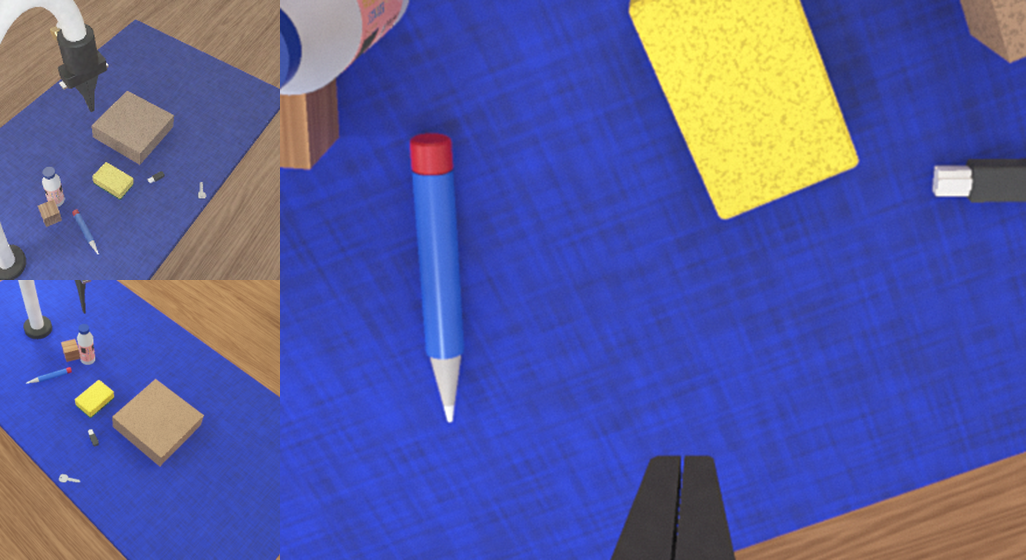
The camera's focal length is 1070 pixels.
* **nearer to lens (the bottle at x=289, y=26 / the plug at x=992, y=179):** bottle
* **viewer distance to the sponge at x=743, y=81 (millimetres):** 427
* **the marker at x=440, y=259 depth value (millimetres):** 476
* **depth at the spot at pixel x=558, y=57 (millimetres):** 458
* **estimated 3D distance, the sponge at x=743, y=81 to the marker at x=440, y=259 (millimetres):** 155
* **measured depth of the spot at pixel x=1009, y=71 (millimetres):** 460
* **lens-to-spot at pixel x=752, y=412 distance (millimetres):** 529
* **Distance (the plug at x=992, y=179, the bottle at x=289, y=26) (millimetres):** 294
